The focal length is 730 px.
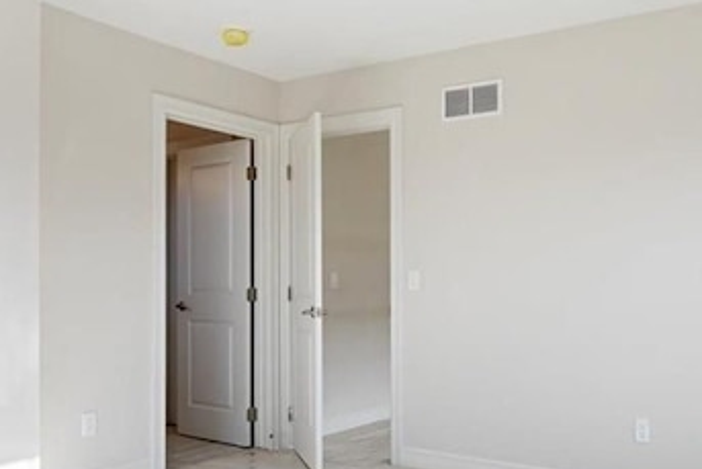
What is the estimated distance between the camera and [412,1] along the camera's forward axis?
364 cm

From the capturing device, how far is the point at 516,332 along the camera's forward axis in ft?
13.0

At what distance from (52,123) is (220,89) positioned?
3.76 feet

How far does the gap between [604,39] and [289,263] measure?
2421 mm

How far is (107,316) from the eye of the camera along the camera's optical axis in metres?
4.12

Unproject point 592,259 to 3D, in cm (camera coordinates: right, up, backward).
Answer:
(125, -13, -368)

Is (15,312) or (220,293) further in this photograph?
(220,293)

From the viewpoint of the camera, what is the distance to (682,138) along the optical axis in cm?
342

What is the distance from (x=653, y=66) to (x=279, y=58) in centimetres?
223

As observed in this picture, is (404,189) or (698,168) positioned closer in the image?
(698,168)

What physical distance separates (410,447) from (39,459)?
195 cm

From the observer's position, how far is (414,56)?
4.47 meters

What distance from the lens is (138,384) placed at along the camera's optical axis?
4.23 meters

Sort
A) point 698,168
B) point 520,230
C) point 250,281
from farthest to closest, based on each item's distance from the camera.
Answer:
1. point 250,281
2. point 520,230
3. point 698,168

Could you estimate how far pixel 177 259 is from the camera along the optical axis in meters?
5.59

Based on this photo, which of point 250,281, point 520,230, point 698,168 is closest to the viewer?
point 698,168

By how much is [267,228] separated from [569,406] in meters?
2.37

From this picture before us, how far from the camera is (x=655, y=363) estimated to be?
3.44m

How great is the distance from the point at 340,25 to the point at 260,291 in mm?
1903

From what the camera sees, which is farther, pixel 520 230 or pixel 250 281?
pixel 250 281

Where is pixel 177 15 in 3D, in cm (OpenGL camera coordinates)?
(-86, 110, -401)

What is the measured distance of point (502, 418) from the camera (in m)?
3.97

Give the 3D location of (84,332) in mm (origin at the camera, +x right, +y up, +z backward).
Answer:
(-1353, -519, -4012)
